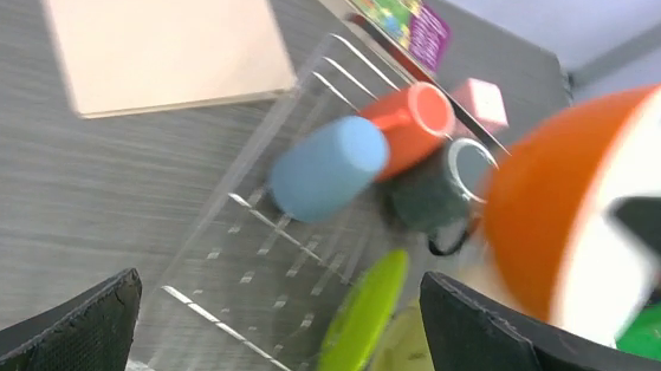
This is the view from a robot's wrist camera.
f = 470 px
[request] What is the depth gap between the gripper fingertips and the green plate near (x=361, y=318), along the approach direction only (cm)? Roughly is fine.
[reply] 9cm ahead.
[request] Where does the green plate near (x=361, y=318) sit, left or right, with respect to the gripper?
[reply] Right, no doubt.
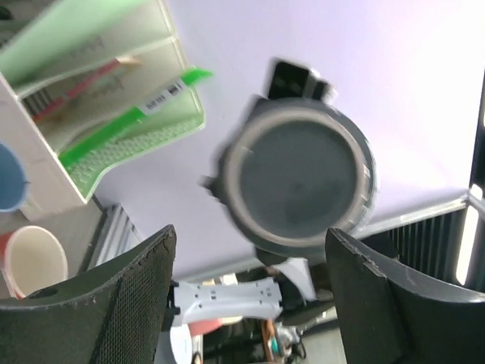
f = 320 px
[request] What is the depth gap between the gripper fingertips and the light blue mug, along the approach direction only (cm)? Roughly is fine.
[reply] 14cm ahead.
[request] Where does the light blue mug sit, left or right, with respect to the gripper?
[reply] Left, no doubt.
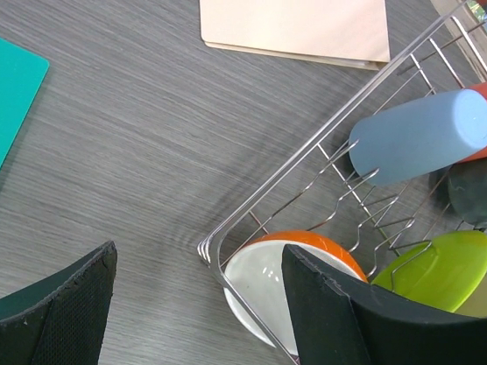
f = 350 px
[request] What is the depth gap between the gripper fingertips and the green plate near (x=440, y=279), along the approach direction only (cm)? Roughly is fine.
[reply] 4cm ahead.
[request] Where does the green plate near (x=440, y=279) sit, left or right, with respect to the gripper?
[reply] Right, no doubt.
